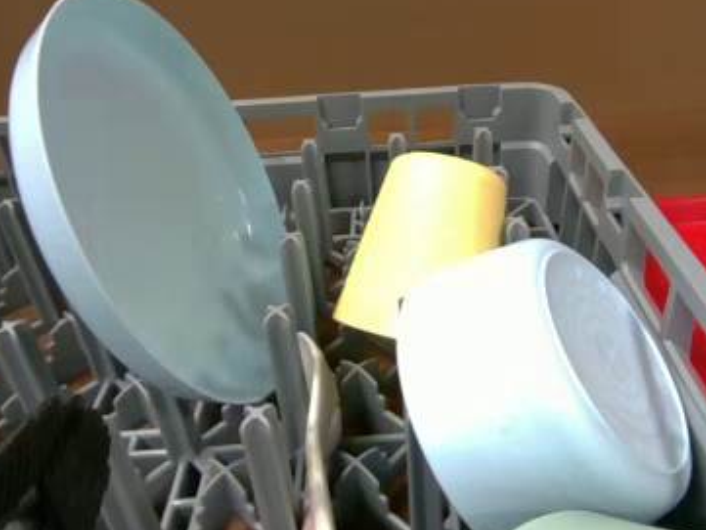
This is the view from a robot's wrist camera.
(1) How far is the fingertip position from the yellow cup, in millimetres? Leave out the unit.
Solution: 187
